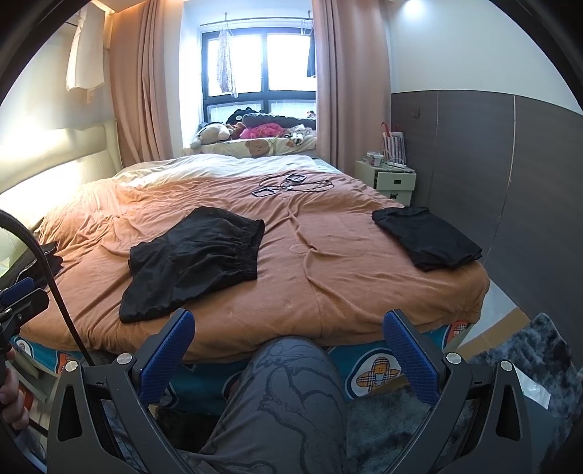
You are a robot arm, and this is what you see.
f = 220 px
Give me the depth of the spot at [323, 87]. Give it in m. 1.55
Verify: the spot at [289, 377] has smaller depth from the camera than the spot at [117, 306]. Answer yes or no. Yes.
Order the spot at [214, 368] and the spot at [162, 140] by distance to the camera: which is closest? spot at [214, 368]
